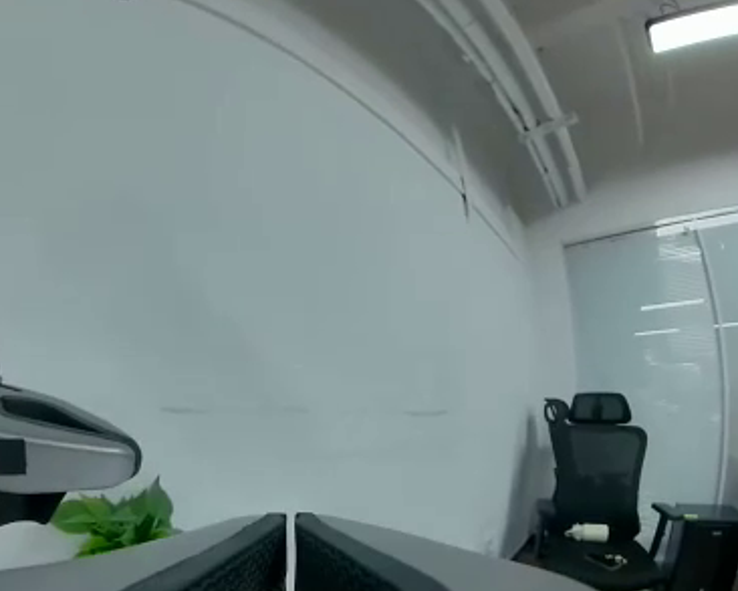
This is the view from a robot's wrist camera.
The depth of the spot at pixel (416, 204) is 119.5 cm.
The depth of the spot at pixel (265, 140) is 71.3 cm.
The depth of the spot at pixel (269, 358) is 58.3 cm.
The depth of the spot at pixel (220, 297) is 53.7 cm.
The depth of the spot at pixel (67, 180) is 36.3 cm.
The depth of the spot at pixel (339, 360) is 72.7 cm.
